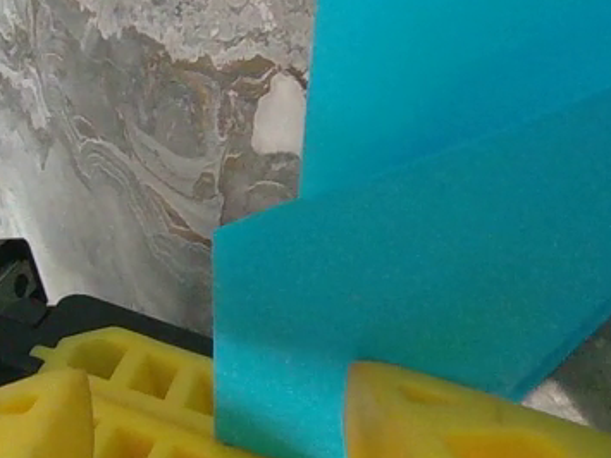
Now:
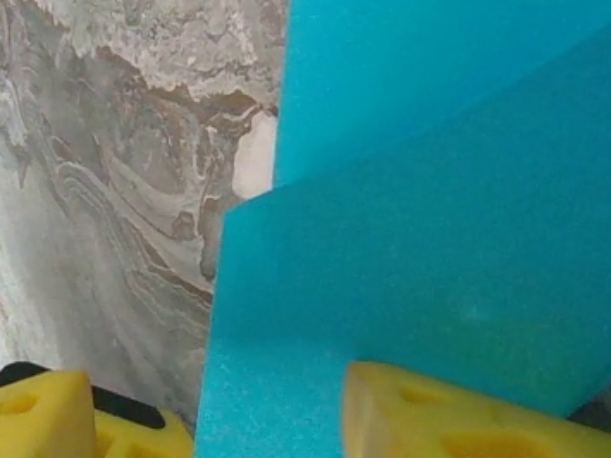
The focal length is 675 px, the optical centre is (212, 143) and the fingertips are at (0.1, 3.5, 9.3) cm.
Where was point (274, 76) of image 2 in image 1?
[291, 41]
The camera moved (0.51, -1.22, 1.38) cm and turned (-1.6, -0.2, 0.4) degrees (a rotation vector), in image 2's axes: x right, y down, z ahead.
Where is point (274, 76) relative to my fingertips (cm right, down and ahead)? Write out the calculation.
Match in image 1: (291, 41)
Lens distortion: small
Without the rotation = (291, 41) rotated by (1.6, 0.2, -0.4) degrees = (293, 21)
Disparity in y = 21 - 76 = -55 px
Pixels from centre = 21 - 143 = -122 px
Depth = (focal length * move down - pixels from centre * move ahead) / disparity = (675 * (-1.22) - (-122) * 1.38) / (-55) = (-823.5 - (-168.36)) / (-55) = -655.14 / (-55) = 11.9 cm
Right of the camera = (x - centre x) * depth / focal length = (274 - 212) * 11.9 / 675 = 1.1 cm
Down from the camera = (y - centre y) * depth / focal length = (76 - 143) * 11.9 / 675 = -1.2 cm
From the fingertips = (right, down, depth) - fingertips = (1.1, -1.2, 11.9) - (0.1, 3.5, 9.3) = (1.0, -4.7, 2.6) cm
Between the fingers? no
